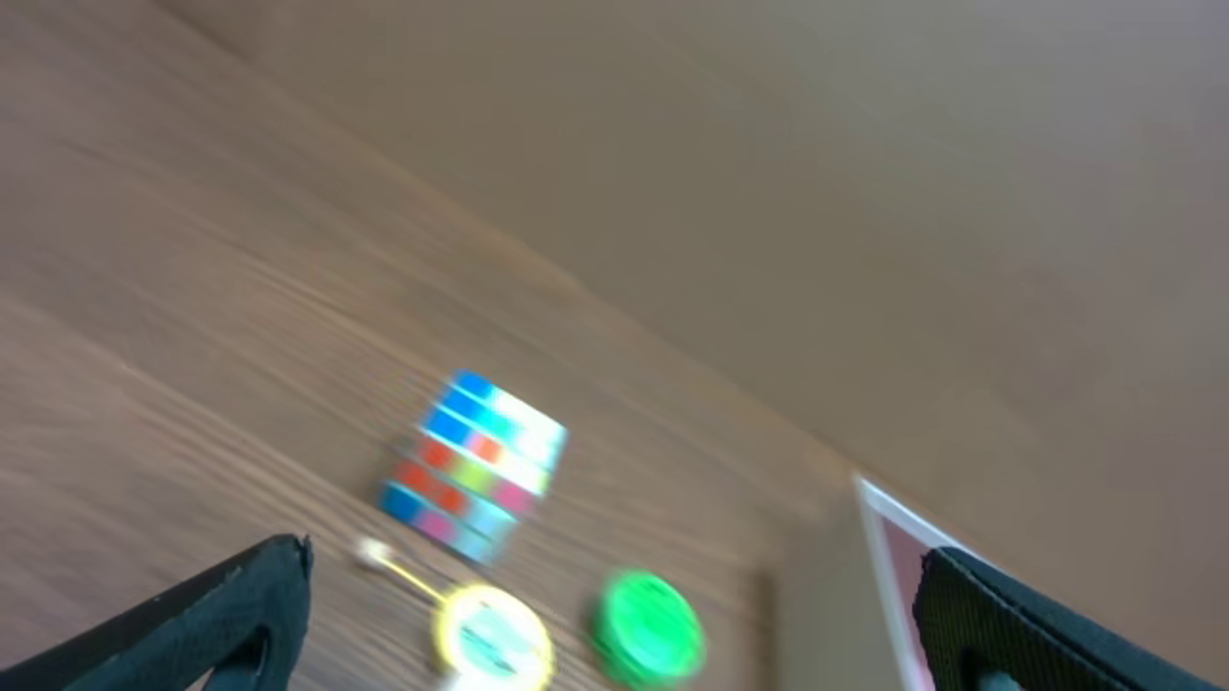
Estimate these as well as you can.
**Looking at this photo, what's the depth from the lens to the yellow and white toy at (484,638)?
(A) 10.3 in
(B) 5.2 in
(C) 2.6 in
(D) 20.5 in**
A

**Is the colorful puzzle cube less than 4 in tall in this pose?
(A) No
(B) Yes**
B

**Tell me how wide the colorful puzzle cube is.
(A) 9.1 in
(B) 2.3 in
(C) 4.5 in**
B

